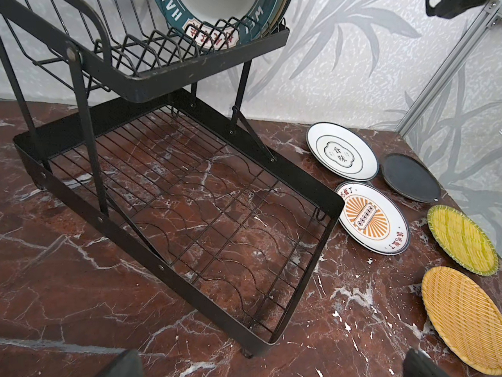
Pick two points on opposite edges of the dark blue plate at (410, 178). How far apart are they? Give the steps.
True size: about 18.3 cm
Edges: (380, 160), (441, 196)
Apparent size = sqrt((441 - 380)^2 + (196 - 160)^2) = 71 px
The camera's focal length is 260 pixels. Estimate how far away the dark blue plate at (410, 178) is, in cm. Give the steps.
Depth = focal length * true size / apparent size = 260 * 18.3 / 71 = 67.0 cm
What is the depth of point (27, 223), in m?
0.342
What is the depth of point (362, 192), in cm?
60.5
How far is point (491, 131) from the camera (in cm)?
70.3
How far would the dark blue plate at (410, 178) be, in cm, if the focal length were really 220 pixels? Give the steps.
Depth = focal length * true size / apparent size = 220 * 18.3 / 71 = 56.7 cm
